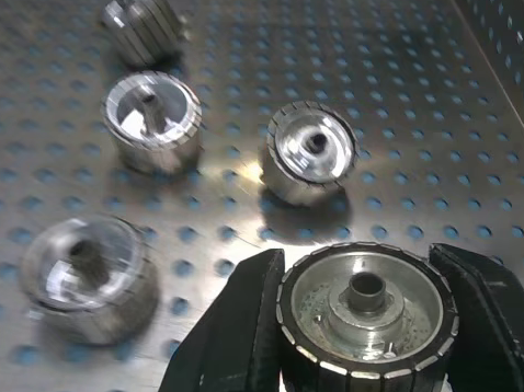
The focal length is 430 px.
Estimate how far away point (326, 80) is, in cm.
23.2
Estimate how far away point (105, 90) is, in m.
0.21
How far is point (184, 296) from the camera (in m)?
0.15
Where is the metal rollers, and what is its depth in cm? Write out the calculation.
Location: (365, 335)
Edge pixels: (281, 341), (454, 341)
Size in the image = 454 - 281 = 173 px
Actual size ≈ 3.2 cm
Distance from the camera = focal length · actual size / size in the image = 430 · 3.2 / 173 = 8.0 cm
